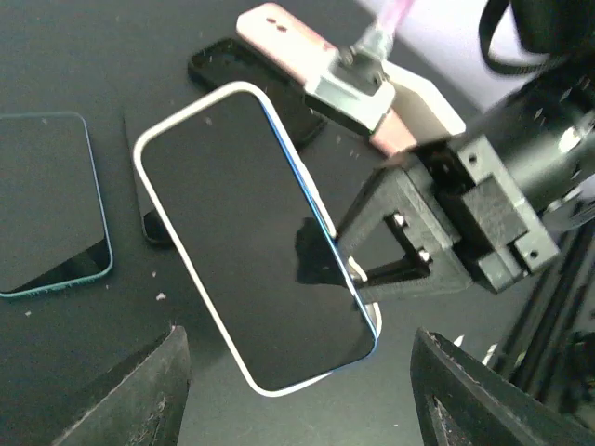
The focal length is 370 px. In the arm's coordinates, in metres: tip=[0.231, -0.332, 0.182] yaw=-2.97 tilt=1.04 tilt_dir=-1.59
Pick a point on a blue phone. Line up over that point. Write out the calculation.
Blue phone: pixel (54, 241)
Where the gripper would land: (218, 410)
Offset right in the image ≈ -0.126 m
Offset up in the image ≈ 0.099 m
Image right, in the arm's axes = (cos(yaw), sin(yaw)) = (cos(-2.97), sin(-2.97)) = (-0.985, -0.171)
Image up, in the arm's axes = (-sin(yaw), cos(yaw)) = (0.171, -0.985)
Move = offset right * image right + offset up * image up = -0.126 * (-0.985, -0.171) + 0.099 * (0.171, -0.985) = (0.141, -0.076) m
Target = tip + move = (0.231, -0.332) + (0.141, -0.076) = (0.372, -0.408) m
Distance to move = sqrt(0.141^2 + (-0.076)^2) = 0.160 m
Lined up already (within 0.02 m)? 0.160 >= 0.02, so no
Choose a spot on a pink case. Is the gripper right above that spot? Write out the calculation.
Pink case: pixel (267, 27)
Where the gripper would land: (218, 410)
Offset right in the image ≈ 0.004 m
Offset up in the image ≈ 0.420 m
Image right, in the arm's axes = (cos(yaw), sin(yaw)) = (cos(-2.97), sin(-2.97)) = (-0.985, -0.171)
Image up, in the arm's axes = (-sin(yaw), cos(yaw)) = (0.171, -0.985)
Move = offset right * image right + offset up * image up = 0.004 * (-0.985, -0.171) + 0.420 * (0.171, -0.985) = (0.068, -0.414) m
Target = tip + move = (0.231, -0.332) + (0.068, -0.414) = (0.299, -0.746) m
Distance to move = sqrt(0.068^2 + (-0.414)^2) = 0.420 m
Lined up (within 0.02 m)? 0.420 >= 0.02, so no
